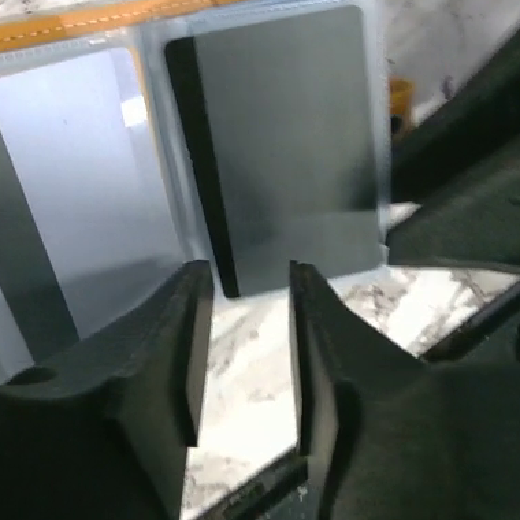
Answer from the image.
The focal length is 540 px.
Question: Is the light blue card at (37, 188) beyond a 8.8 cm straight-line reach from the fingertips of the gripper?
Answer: no

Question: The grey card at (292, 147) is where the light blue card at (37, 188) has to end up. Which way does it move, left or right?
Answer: right

